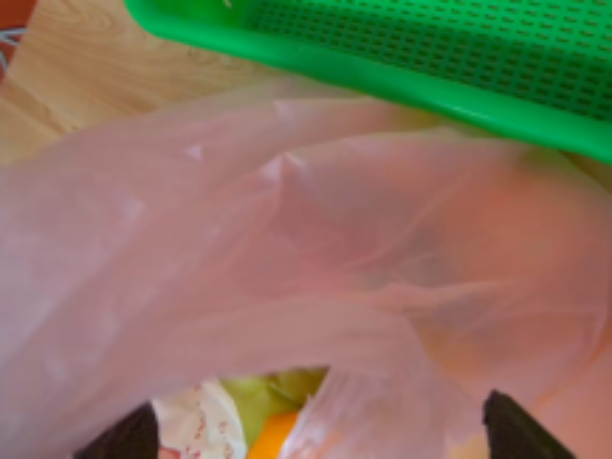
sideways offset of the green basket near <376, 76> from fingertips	28mm right
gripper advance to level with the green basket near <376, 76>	117mm
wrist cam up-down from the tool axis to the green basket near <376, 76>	64mm up
